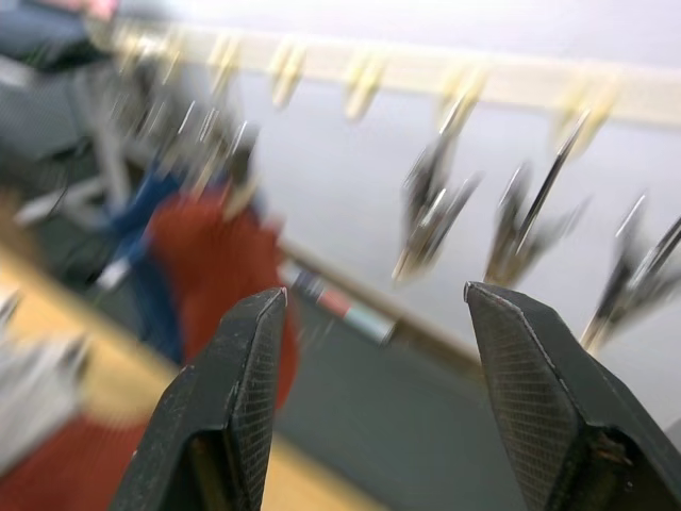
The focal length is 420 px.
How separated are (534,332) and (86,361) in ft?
1.225

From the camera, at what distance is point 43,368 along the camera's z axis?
1.069ft

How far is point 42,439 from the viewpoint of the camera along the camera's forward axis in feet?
0.954

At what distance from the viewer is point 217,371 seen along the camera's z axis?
2.67 inches

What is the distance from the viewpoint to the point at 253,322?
3.11 inches

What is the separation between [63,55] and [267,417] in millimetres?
1101

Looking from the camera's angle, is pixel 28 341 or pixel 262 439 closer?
pixel 262 439

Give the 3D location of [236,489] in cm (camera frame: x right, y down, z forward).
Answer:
(-1.6, 3.7, 6.4)

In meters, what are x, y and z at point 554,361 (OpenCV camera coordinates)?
(0.035, 0.018, 0.067)

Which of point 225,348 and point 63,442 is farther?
point 63,442

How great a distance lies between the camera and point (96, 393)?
323mm

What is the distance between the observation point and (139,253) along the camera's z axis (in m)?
0.294

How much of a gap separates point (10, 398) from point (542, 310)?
1.231 ft

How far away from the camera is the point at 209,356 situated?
0.071m

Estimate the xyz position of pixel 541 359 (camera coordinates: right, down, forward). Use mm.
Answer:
(33, 18, 69)

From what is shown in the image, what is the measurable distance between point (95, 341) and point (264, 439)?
0.351m

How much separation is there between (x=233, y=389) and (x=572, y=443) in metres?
0.052

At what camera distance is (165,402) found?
65 millimetres

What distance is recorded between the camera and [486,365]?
9.7cm

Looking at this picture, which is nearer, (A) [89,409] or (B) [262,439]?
(B) [262,439]
